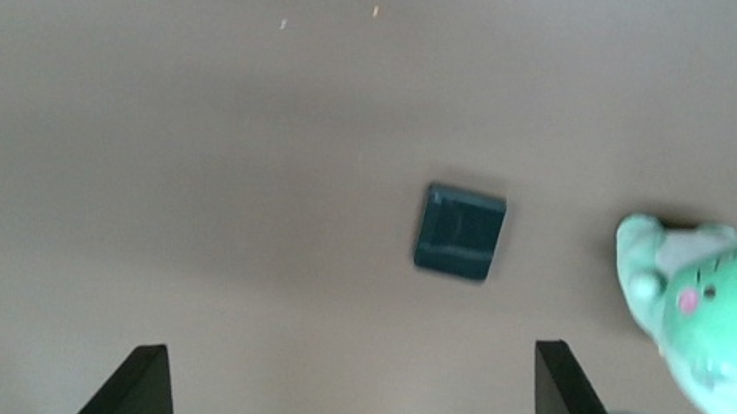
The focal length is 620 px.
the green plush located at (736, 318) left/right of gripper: right
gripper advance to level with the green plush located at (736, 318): 21.9 cm
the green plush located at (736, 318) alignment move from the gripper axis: 23.3 cm right / 8.9 cm down
